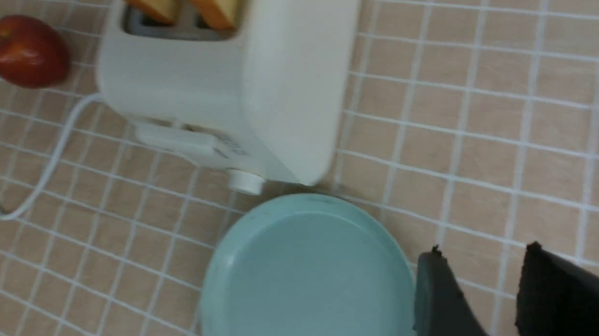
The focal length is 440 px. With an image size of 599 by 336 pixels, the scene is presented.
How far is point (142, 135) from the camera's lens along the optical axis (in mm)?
290

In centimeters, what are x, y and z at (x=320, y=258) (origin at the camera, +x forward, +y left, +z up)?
(37.8, -1.8, -7.9)

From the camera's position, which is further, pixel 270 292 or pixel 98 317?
pixel 98 317

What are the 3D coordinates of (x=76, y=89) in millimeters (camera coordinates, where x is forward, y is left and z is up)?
(533, 264, 93)

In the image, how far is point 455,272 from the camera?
342 millimetres

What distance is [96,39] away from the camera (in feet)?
1.785

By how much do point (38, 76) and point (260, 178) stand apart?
1.028 ft

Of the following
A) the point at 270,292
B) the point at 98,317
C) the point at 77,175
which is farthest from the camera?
the point at 77,175

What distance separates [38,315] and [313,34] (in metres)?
0.403

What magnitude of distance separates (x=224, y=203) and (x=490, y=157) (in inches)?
9.58

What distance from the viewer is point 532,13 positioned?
15.06 inches

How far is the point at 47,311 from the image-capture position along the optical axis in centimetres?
45.9

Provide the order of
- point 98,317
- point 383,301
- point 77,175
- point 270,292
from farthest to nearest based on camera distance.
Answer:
point 77,175
point 98,317
point 270,292
point 383,301

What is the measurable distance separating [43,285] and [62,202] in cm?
8.9

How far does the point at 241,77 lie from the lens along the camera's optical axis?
259 mm

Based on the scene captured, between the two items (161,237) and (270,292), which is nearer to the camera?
(270,292)

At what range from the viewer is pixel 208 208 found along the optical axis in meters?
0.431

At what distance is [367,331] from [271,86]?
0.687 ft

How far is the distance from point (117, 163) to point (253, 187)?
19.8cm

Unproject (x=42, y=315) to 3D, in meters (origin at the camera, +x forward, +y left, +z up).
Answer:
(0.460, 0.265, -0.153)

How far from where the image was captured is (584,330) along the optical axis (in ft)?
0.260

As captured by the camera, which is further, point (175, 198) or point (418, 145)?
point (175, 198)

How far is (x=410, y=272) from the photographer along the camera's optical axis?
337mm
